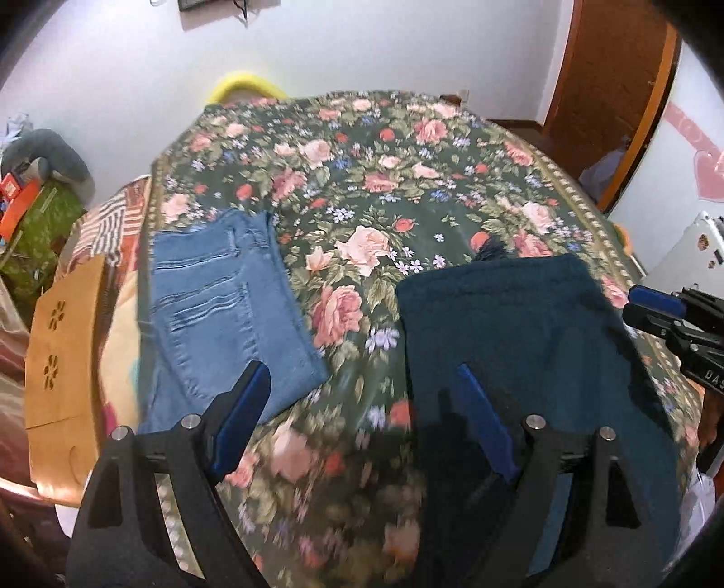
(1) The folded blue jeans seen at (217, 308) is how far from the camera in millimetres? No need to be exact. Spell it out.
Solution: two hundred ninety millimetres
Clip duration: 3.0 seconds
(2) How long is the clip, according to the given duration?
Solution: The clip is 3.0 seconds long.
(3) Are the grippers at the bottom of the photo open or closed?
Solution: They are open.
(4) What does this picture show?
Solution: Two black and blue robot grippers reach over a bed with a floral cover, on which blue jeans and a dark teal garment are laid out.
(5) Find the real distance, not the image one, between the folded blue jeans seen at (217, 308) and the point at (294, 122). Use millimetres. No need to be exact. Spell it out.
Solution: three hundred seventy-six millimetres
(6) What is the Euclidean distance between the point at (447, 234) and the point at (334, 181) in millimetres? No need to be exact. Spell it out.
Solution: one hundred ninety-eight millimetres
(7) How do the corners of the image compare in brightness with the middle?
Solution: The corners are darkened, while the middle is brighter.
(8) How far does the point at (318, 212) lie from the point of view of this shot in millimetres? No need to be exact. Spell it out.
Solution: three hundred twenty-five millimetres
